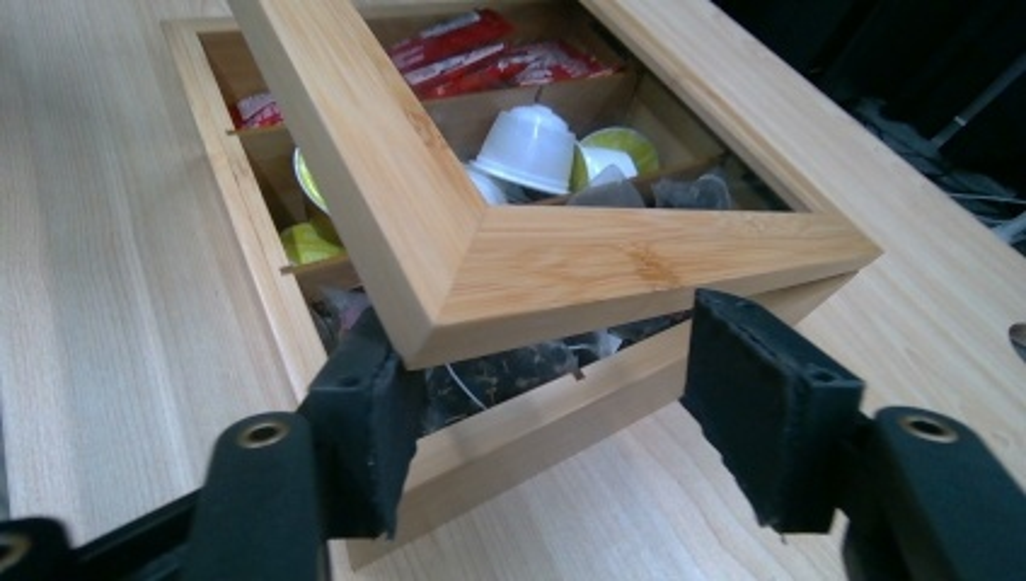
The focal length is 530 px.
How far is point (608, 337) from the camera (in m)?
0.207
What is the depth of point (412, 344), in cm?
7.9
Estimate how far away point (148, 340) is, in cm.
21.7
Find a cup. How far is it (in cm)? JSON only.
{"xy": [526, 156], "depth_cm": 23.5}
